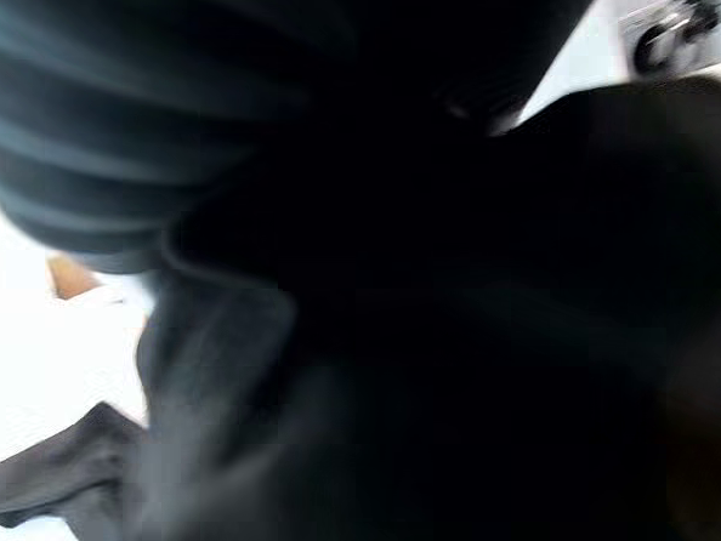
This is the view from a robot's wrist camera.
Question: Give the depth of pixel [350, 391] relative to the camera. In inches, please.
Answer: About 2.3 in

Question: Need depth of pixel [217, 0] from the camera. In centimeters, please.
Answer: About 5.3 cm

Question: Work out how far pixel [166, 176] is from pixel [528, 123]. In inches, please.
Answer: About 2.9 in

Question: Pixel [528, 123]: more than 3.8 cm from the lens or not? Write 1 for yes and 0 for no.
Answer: 1

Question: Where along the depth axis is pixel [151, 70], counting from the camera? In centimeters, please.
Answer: About 5.4 cm

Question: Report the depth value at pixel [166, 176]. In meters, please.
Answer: About 0.064 m

